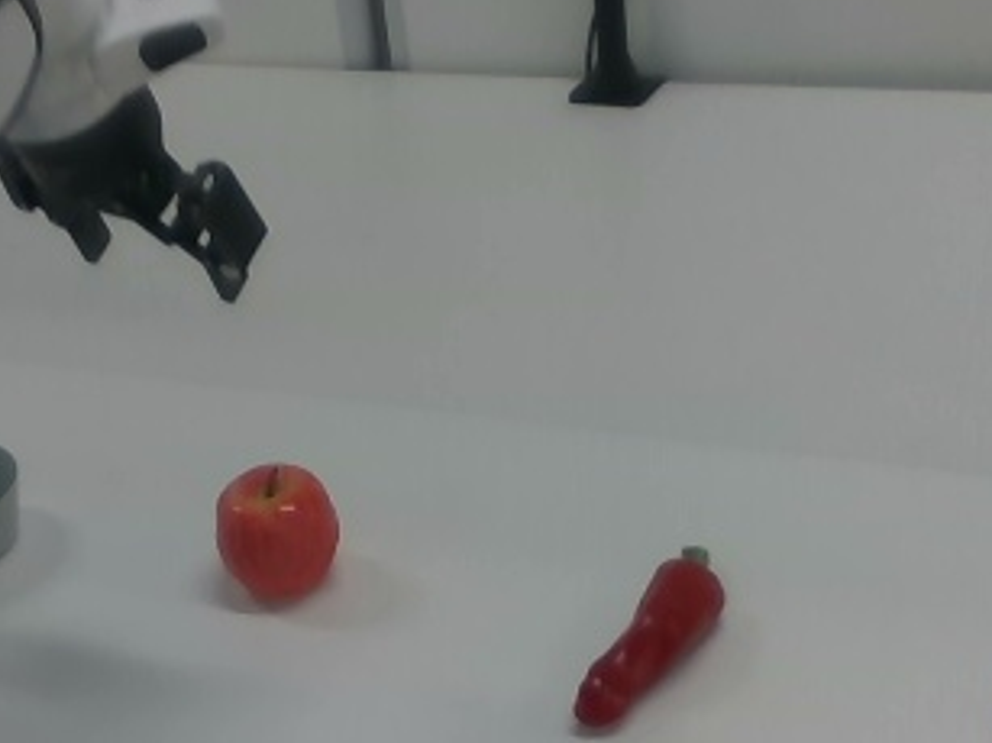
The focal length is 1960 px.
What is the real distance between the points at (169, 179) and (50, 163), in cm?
6.7
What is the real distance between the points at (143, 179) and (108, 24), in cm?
10.5
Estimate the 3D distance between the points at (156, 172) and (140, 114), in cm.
3.6
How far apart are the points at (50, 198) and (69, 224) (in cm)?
1.8
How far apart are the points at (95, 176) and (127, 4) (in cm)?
9.3
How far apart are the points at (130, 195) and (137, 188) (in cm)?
1.0
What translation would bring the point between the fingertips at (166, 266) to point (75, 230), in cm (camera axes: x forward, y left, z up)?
-1.2, 5.0, 1.8
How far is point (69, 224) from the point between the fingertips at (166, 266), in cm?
5.9
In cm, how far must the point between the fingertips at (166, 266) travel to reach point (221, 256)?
7.1
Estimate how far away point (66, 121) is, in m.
0.932
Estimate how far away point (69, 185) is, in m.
0.982
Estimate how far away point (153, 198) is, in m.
1.012
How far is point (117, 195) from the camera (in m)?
1.018
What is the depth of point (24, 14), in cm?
84.0
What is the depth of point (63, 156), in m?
0.963
